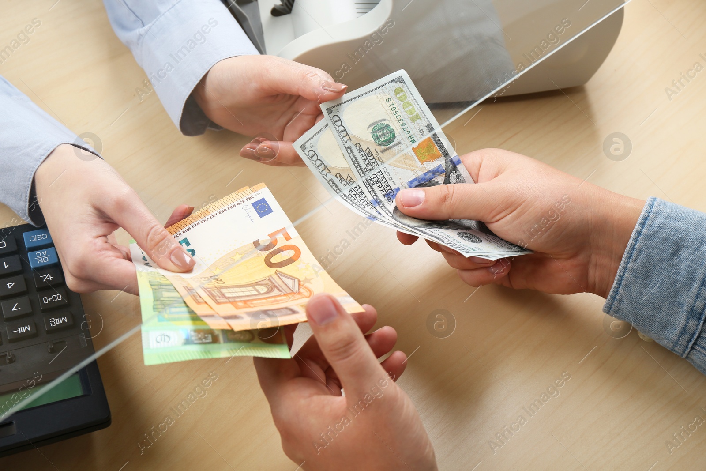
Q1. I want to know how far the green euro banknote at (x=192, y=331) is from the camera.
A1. 35.7 centimetres

